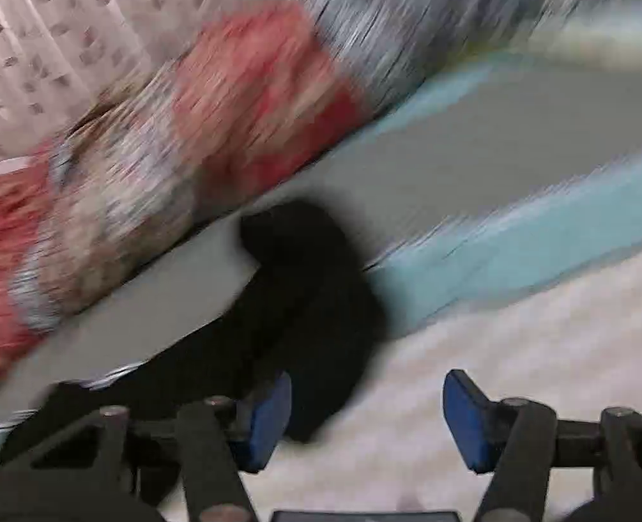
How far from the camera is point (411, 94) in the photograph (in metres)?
0.553

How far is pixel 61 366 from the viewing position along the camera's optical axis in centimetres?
59.6

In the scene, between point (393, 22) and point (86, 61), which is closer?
point (393, 22)

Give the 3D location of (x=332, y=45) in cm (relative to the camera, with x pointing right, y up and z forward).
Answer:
(0.9, 26.0, 53.5)

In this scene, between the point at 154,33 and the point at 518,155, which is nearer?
the point at 518,155

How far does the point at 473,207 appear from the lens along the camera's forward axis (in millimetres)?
350

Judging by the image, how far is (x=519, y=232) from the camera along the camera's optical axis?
30.6cm

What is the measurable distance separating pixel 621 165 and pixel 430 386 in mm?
209

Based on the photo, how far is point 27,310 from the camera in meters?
0.670

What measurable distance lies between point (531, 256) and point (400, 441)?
0.471 ft

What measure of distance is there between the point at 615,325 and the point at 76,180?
0.828 m

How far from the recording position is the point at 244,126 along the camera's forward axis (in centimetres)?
55.9

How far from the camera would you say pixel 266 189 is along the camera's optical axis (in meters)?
0.601

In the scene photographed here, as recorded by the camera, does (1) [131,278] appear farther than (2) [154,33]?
No

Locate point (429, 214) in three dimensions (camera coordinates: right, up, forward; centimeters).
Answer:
(8.6, 3.7, 37.3)

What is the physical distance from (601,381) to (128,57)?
1246 mm

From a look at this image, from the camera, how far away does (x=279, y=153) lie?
1.889ft

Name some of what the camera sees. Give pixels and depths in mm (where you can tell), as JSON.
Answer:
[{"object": "pants", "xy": [299, 318]}, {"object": "cream chevron cover", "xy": [598, 330], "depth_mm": 220}]
